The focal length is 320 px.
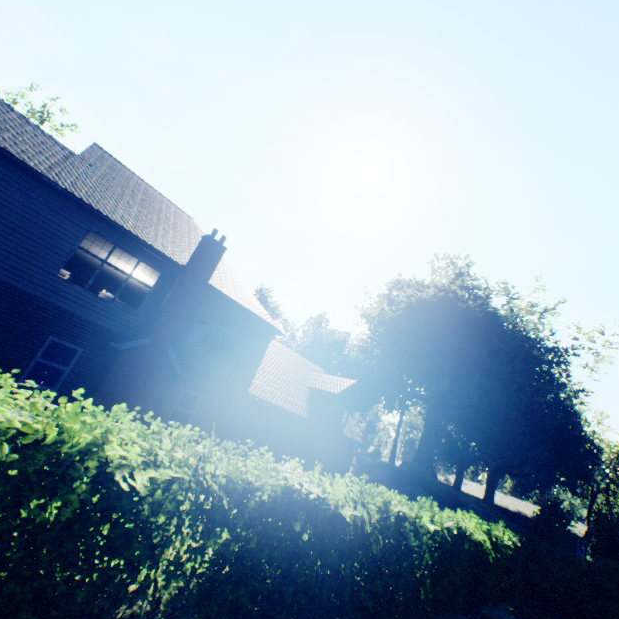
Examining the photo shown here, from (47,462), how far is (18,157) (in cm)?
1123

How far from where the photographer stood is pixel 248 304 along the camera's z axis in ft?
52.2

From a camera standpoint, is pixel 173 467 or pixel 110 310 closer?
pixel 173 467

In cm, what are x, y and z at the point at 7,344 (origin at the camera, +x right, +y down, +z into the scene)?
(-924, 108, 993)

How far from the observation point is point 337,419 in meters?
20.7

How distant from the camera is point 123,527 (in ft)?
11.1

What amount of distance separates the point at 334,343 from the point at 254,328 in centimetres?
5276

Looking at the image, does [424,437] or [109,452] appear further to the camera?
[424,437]

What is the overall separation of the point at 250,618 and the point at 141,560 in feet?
6.85

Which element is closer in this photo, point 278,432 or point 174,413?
point 174,413

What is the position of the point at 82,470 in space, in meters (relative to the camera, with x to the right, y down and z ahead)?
(-2.04, 1.45, 2.91)

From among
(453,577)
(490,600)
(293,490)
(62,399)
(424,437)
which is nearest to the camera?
(62,399)

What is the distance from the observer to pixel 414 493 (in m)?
27.4

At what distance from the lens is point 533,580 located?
612 inches

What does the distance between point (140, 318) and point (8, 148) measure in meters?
6.39

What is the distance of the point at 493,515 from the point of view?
26659 mm

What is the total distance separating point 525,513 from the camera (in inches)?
2036

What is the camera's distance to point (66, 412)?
125 inches

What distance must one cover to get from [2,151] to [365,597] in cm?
1482

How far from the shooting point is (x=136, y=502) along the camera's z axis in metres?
3.35

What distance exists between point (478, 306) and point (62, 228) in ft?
132

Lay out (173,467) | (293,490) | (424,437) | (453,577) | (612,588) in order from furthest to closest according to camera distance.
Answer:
(424,437), (612,588), (453,577), (293,490), (173,467)

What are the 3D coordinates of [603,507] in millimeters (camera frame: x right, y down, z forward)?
(53276, 35923, 57044)
